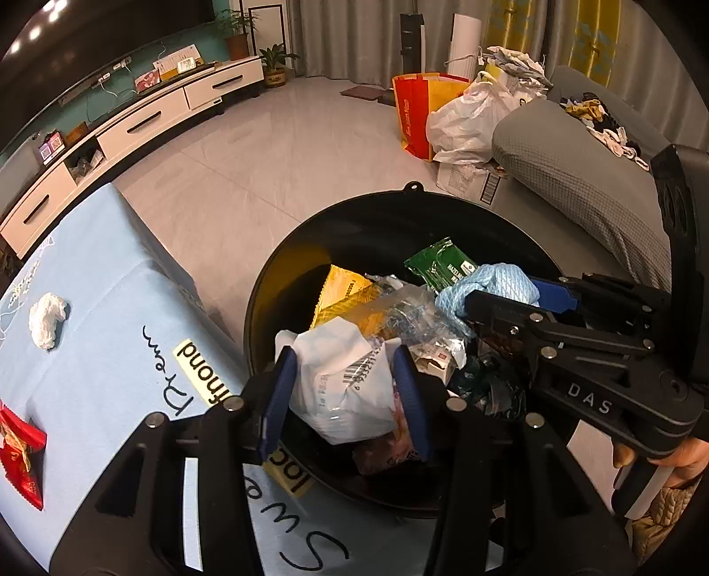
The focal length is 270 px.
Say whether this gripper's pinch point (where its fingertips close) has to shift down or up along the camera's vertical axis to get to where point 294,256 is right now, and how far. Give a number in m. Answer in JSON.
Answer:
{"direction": "up", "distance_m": 0.054}

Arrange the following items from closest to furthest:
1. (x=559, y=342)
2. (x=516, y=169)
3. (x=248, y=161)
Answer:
(x=559, y=342) → (x=516, y=169) → (x=248, y=161)

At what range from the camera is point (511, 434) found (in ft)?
0.206

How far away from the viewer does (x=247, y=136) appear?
1186 mm

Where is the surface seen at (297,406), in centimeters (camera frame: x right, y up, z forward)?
(-2.1, -5.4, 11.3)

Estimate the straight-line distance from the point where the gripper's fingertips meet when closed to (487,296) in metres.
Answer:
0.083

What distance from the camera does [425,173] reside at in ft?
3.073

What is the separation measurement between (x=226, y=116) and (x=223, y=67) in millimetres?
372

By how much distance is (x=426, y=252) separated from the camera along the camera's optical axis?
8.89 inches

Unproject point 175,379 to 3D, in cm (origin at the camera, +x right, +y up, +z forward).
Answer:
(-9.8, -5.5, 13.1)

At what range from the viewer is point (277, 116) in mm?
1316

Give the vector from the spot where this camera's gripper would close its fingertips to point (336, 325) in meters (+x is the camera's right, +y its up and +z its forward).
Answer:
(-0.003, 0.014, 0.009)

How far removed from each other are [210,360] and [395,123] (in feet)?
4.680

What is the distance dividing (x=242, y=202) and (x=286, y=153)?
34.2 cm

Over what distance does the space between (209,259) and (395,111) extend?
50.76 inches

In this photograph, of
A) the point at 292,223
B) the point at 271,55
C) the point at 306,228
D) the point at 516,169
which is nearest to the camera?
the point at 306,228

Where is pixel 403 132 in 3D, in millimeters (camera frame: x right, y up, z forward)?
(247, 630, 983)

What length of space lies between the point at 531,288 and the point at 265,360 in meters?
0.155

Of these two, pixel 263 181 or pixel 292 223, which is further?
pixel 263 181

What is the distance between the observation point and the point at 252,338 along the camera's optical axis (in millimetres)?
135

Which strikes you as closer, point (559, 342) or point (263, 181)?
point (559, 342)

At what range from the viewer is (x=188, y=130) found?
1.350 metres

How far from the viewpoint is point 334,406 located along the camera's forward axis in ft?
0.359

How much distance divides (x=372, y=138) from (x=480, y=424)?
4.146ft

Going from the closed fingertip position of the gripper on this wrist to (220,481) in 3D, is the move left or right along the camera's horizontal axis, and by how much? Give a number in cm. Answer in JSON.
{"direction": "left", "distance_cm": 2.8}

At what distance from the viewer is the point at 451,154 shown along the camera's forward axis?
0.737m

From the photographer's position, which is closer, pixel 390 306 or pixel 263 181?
pixel 390 306
